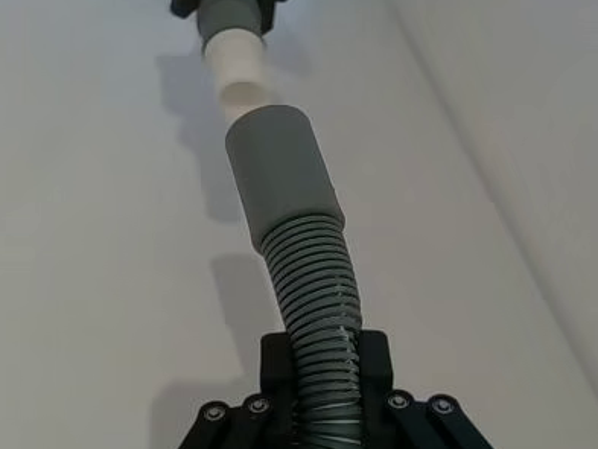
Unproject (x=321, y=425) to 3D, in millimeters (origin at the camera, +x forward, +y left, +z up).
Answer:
(149, -6, -51)

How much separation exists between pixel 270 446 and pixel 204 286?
175 millimetres

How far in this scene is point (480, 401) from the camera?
0.335 meters

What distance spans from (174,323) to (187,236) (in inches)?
2.23

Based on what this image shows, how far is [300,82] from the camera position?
480mm

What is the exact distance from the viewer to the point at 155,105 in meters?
0.391

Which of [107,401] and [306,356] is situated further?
[107,401]

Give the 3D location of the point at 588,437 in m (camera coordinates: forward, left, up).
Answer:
(0.348, -0.174, -0.129)

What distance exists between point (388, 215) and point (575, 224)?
158 millimetres

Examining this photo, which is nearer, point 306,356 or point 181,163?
point 306,356

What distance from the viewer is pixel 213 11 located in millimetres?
245

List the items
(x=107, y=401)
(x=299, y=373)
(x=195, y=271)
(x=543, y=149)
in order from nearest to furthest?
(x=299, y=373)
(x=107, y=401)
(x=195, y=271)
(x=543, y=149)

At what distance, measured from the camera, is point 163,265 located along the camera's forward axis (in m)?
0.312

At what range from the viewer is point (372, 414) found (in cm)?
14.8

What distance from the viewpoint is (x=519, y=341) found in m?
0.381

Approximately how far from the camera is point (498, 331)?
0.380 meters

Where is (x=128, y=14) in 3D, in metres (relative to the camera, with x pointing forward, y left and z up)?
(0.442, 0.122, 0.150)

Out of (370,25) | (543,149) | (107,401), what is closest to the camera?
(107,401)

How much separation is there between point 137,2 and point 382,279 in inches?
10.83

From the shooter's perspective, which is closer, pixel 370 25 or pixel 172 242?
pixel 172 242

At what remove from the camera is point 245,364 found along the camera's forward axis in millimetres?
291

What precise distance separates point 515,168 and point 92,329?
0.389m

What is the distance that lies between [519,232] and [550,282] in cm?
4.6
